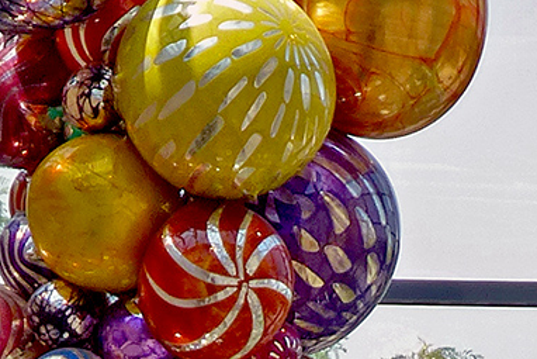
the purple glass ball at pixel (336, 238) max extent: 34 cm
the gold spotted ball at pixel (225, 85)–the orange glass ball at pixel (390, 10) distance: 35 cm
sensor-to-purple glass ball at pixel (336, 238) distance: 290 cm
